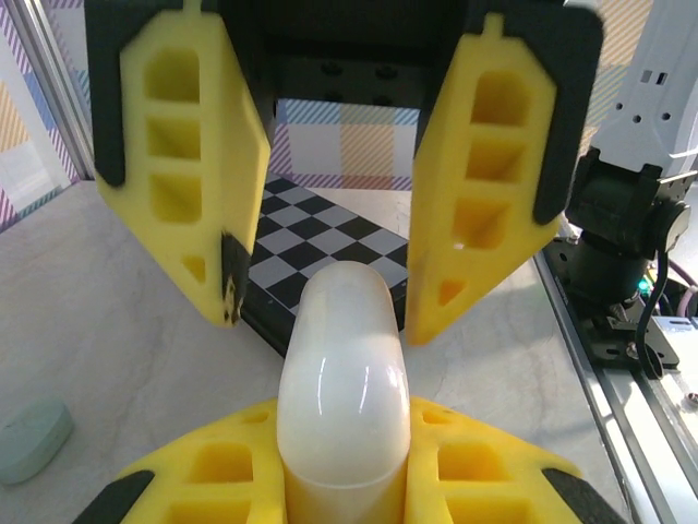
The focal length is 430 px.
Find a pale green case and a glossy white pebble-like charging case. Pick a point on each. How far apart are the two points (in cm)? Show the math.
Pale green case: pixel (33, 440), depth ≈ 29.6 cm
Glossy white pebble-like charging case: pixel (344, 372), depth ≈ 6.4 cm
Gap across the image ≈ 24.2 cm
Depth gap = 29.6 - 6.4 = 23.2 cm
Straight-line distance = √(gap across the image² + depth gap²) = √(24.2² + 23.2²) = 33.5 cm
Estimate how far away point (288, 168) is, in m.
0.753
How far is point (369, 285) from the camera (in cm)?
8.7
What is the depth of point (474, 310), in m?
0.428
